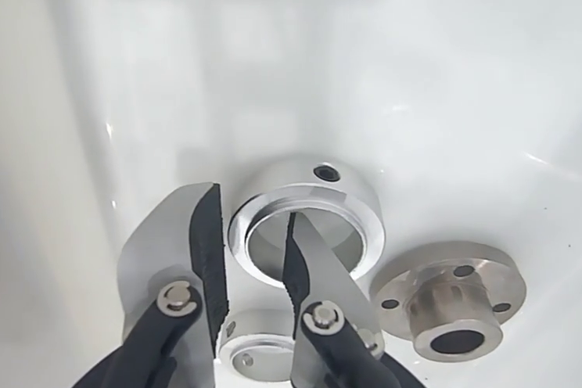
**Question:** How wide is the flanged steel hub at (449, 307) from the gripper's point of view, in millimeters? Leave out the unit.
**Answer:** 44

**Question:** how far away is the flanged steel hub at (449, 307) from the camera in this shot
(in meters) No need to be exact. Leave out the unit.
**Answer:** 0.13

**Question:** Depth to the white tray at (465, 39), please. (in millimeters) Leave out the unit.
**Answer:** 87

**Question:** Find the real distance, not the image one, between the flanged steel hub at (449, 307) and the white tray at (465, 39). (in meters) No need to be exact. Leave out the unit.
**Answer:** 0.08

